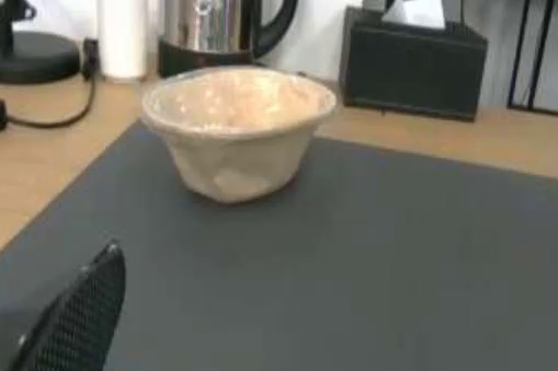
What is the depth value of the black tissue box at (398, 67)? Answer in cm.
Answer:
~77.2 cm
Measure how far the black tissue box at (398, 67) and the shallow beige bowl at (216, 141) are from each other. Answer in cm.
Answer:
~41.2 cm
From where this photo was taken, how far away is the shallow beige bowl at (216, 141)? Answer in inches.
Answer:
~17.1 in
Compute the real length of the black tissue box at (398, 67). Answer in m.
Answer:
~0.205 m
